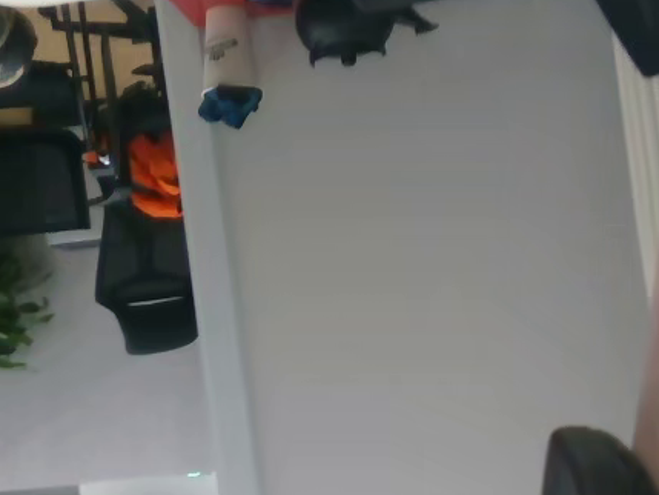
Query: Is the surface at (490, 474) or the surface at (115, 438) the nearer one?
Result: surface at (490, 474)
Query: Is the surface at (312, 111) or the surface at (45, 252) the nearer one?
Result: surface at (312, 111)
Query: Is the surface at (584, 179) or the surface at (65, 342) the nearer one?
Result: surface at (584, 179)
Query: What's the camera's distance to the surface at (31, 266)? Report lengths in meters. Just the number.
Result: 3.81
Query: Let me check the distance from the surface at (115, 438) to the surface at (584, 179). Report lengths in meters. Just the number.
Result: 2.94
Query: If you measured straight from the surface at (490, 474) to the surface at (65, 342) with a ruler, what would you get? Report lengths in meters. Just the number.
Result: 2.80
